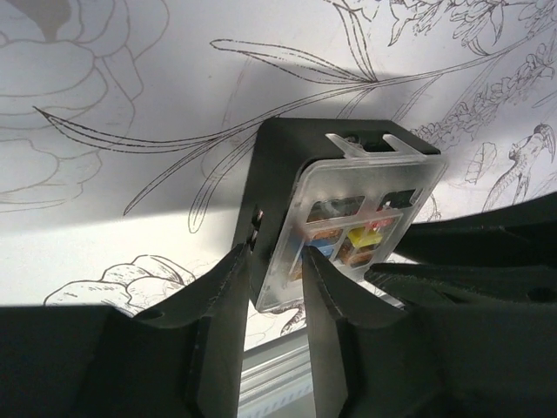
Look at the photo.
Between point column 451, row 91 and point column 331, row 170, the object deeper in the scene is point column 451, row 91.
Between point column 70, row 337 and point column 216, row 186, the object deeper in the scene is point column 216, row 186.
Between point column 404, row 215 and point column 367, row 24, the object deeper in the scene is point column 404, row 215.
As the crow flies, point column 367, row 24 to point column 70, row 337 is 14.7 centimetres.
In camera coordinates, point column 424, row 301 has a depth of 18.3 centimetres.
